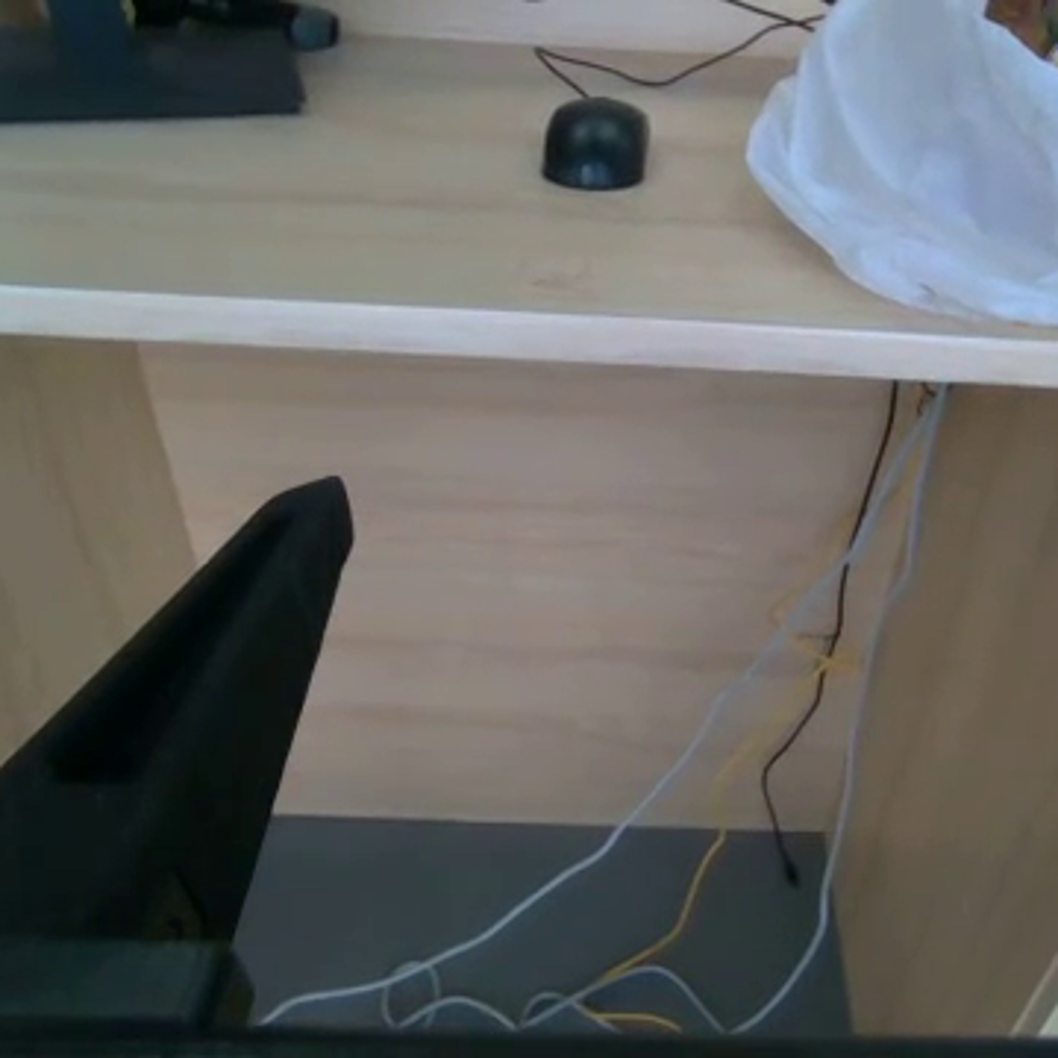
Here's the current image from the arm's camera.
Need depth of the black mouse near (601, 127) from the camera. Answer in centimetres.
47.5 centimetres
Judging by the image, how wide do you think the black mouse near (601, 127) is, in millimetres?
51 millimetres
